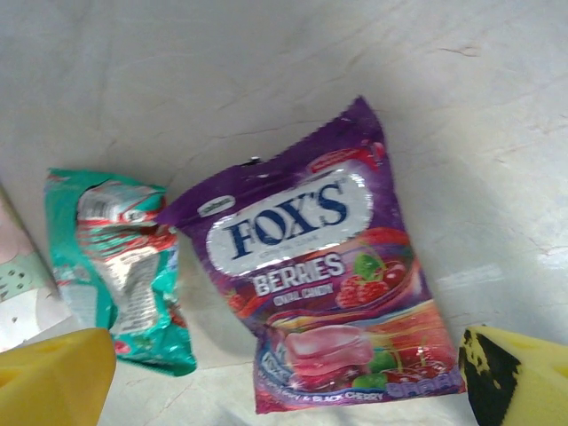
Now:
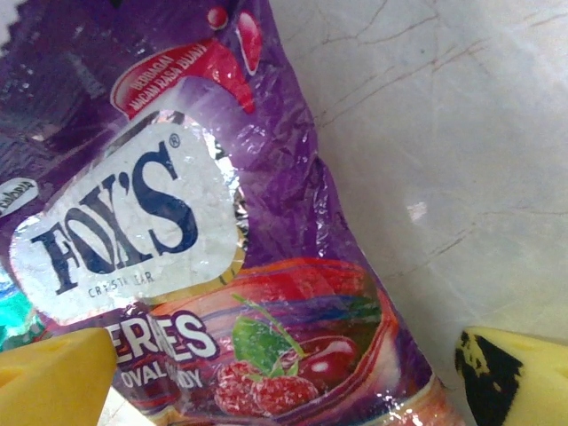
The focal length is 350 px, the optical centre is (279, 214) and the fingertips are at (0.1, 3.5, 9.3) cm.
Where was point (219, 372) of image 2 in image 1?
[342, 282]
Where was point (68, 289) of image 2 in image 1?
[243, 255]
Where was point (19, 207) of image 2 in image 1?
[219, 211]
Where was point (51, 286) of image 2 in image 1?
[229, 255]
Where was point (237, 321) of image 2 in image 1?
[358, 254]
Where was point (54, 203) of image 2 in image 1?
[248, 209]
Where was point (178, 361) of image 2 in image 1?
[321, 280]
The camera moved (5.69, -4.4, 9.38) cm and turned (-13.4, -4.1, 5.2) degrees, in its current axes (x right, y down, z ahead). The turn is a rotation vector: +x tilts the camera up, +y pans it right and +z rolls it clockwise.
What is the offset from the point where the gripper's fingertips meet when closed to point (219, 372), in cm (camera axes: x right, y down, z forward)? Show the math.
Match in image 1: (342, 282)
Lens distortion: small
With the camera's turn undone = (342, 282) rotated by (13.4, 4.1, -5.2) degrees = (369, 193)
Disparity in y = 193 - 372 = -179 px
Pixels from centre = 193 - 214 = -21 px
Depth = (focal length * move down - pixels from centre * move ahead) / disparity = (350 * (-4.4) - (-21) * 9.38) / (-179) = (-1540 - (-196.98)) / (-179) = -1343.02 / (-179) = 7.5 cm
Right of the camera = (x - centre x) * depth / focal length = (219 - 279) * 7.5 / 350 = -1.3 cm
Down from the camera = (y - centre y) * depth / focal length = (372 - 214) * 7.5 / 350 = 3.4 cm
From the fingertips = (right, down, depth) - fingertips = (-1.3, 3.4, 7.5) - (0.1, 3.5, 9.3) = (-1.4, -0.1, -1.8) cm
Would closing now pinch that exact spot? yes
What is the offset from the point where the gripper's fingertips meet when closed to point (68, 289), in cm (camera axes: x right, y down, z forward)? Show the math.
Match in image 1: (243, 255)
Lens distortion: small
With the camera's turn undone = (243, 255) rotated by (13.4, 4.1, -5.2) degrees = (268, 175)
Disparity in x = 268 - 68 = 200 px
Pixels from centre = 268 - 279 = -11 px
Depth = (focal length * move right - pixels from centre * move ahead) / disparity = (350 * 5.69 - (-11) * 9.38) / 200 = (1991.5 - (-103.18)) / 200 = 2094.68 / 200 = 10.5 cm
Right of the camera = (x - centre x) * depth / focal length = (68 - 279) * 10.5 / 350 = -6.3 cm
Down from the camera = (y - centre y) * depth / focal length = (289 - 214) * 10.5 / 350 = 2.2 cm
From the fingertips = (right, down, depth) - fingertips = (-6.3, 2.2, 10.5) - (0.1, 3.5, 9.3) = (-6.4, -1.3, 1.2) cm
Would closing now pinch that exact spot? no
